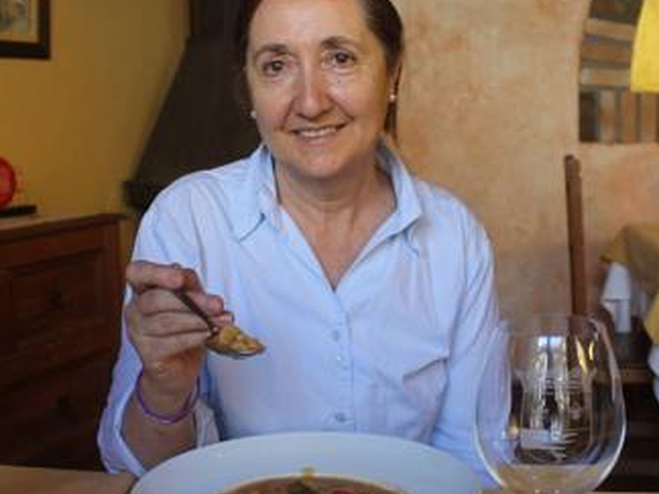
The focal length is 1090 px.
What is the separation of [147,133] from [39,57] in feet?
2.25

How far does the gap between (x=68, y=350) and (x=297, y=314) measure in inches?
70.3

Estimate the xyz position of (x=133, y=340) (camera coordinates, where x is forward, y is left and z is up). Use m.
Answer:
(1.18, 0.21, -0.10)

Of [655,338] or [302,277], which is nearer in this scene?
[302,277]

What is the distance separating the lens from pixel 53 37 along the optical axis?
12.1 feet

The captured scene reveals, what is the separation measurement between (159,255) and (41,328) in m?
1.63

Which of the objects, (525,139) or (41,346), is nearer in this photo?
(41,346)

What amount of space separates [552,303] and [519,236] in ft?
1.02

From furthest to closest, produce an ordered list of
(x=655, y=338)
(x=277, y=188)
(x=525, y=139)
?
1. (x=525, y=139)
2. (x=655, y=338)
3. (x=277, y=188)

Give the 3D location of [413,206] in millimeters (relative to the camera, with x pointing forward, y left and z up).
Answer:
(1570, -122, 58)

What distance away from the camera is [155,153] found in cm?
407

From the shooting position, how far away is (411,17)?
14.5 feet

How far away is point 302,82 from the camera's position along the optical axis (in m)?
1.50

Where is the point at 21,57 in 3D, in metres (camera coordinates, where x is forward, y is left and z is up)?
(3.50, 0.99, 0.61)

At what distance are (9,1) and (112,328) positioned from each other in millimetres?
1075

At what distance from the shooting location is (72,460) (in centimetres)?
325

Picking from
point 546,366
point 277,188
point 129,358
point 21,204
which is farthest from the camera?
point 21,204

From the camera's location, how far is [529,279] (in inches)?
177

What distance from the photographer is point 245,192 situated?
5.15 ft

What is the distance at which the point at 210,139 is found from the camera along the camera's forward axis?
398 cm

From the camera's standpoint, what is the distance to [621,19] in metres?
4.32

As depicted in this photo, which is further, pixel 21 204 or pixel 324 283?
pixel 21 204

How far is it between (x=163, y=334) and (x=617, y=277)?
273 centimetres
